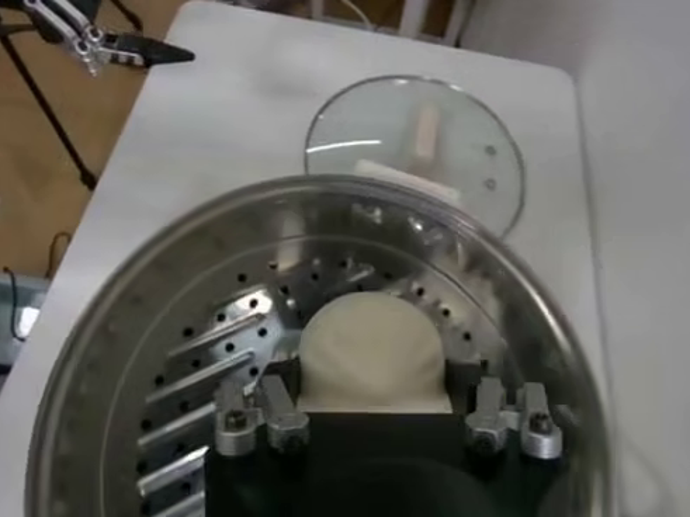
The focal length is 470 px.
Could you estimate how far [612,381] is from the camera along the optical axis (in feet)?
1.586

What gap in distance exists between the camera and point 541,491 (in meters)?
0.134

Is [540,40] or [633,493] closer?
[633,493]

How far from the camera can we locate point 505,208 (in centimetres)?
56.3

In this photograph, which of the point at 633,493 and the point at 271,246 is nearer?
the point at 271,246

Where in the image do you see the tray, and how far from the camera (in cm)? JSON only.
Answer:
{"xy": [198, 399], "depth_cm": 30.2}

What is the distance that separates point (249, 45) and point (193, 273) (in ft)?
1.499

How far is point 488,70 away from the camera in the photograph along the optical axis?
675mm

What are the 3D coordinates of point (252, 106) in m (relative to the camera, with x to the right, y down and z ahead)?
(-0.120, -0.197, 0.606)

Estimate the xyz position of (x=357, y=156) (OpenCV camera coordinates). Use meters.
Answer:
(0.016, -0.124, 0.571)

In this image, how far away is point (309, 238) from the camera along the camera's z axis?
34.9 cm

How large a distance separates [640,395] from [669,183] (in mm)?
206

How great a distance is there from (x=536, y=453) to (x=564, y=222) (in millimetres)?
487

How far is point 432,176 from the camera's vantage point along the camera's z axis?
559 mm

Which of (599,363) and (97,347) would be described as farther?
(599,363)

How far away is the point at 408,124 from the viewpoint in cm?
60.1

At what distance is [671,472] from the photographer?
384 millimetres

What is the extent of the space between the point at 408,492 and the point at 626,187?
51.1 cm
